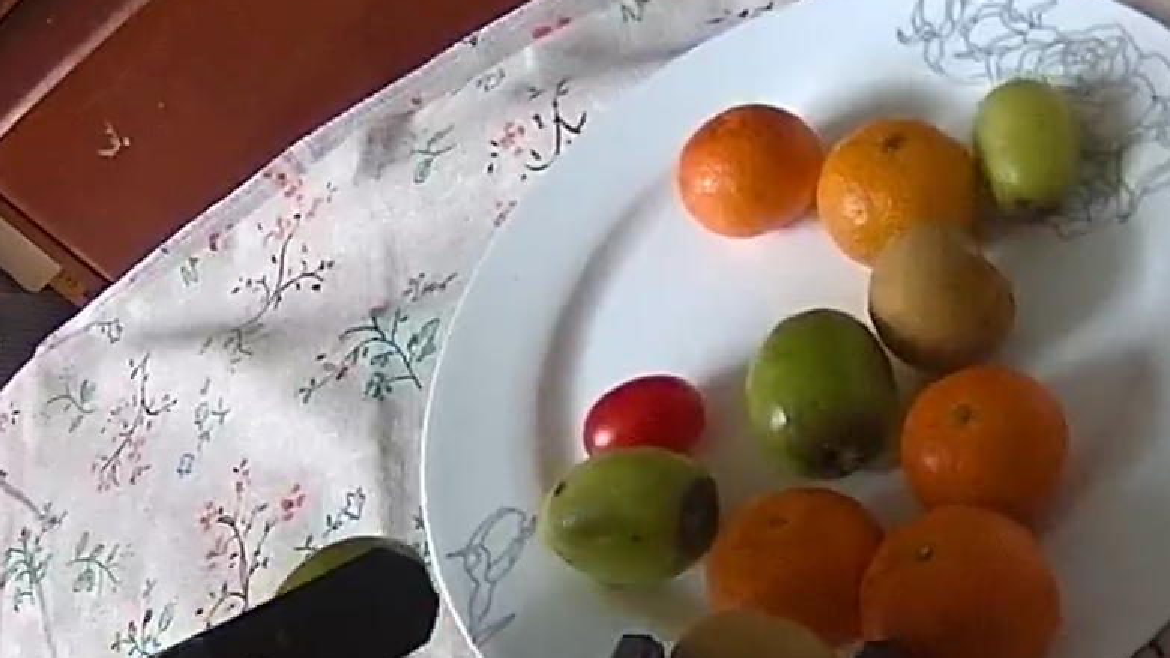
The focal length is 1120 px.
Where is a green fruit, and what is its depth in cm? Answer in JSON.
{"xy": [630, 514], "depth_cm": 21.3}
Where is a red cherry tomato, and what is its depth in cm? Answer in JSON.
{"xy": [655, 412], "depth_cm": 23.6}
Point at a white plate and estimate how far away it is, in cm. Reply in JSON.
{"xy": [1163, 296], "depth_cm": 20.8}
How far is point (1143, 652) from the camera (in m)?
0.18
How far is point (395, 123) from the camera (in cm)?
36.5
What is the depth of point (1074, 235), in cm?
22.8
